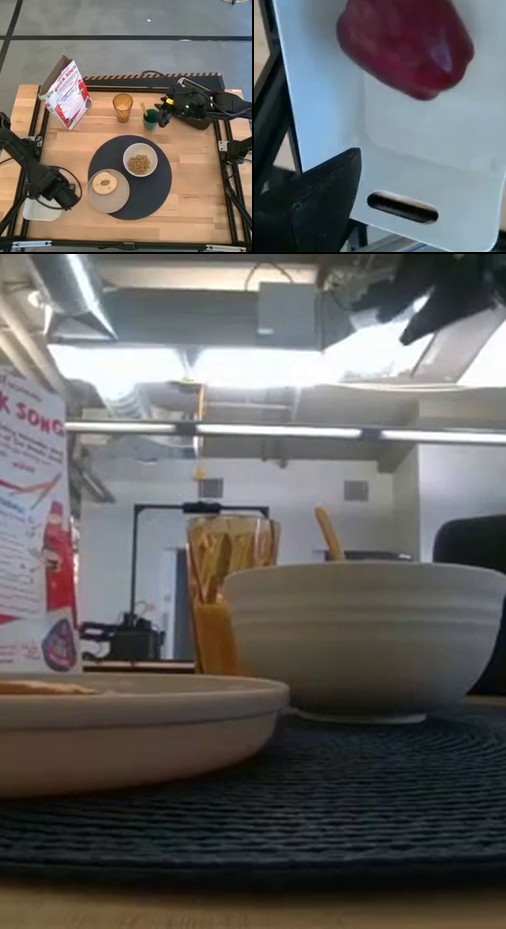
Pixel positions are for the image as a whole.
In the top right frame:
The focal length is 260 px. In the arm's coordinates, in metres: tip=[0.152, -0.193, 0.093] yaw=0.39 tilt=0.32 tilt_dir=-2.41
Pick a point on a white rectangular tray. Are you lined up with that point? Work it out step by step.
White rectangular tray: at (408, 139)
Going straight down, the gripper lands at: (470, 81)
Offset right in the image ≈ -0.049 m
Offset up in the image ≈ -0.054 m
Image right, in the arm's axes = (cos(yaw), sin(yaw)) = (cos(0.39), sin(0.39)) = (0.925, 0.380)
Image up, in the arm's axes = (-sin(yaw), cos(yaw)) = (-0.380, 0.925)
Move = offset right · image right + offset up · image up = -0.049 · (0.925, 0.380) + (-0.054) · (-0.380, 0.925) = (-0.025, -0.069) m
New position = tip + move = (0.152, -0.193) + (-0.025, -0.069) = (0.127, -0.262) m
Length of the move = √((-0.025)² + (-0.069)²) = 0.073 m
Lined up (within 0.02 m)? 0.073 ≥ 0.02, so no
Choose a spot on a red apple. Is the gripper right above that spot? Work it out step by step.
Red apple: at (405, 34)
Going straight down, the gripper lands at: (470, 81)
Offset right in the image ≈ -0.033 m
Offset up in the image ≈ 0.043 m
Image right, in the arm's axes = (cos(yaw), sin(yaw)) = (cos(0.39), sin(0.39)) = (0.925, 0.380)
Image up, in the arm's axes = (-sin(yaw), cos(yaw)) = (-0.380, 0.925)
Move = offset right · image right + offset up · image up = -0.033 · (0.925, 0.380) + 0.043 · (-0.380, 0.925) = (-0.047, 0.027) m
New position = tip + move = (0.152, -0.193) + (-0.047, 0.027) = (0.105, -0.166) m
Length of the move = √((-0.047)² + 0.027²) = 0.054 m
Lined up (within 0.02 m)? 0.054 ≥ 0.02, so no
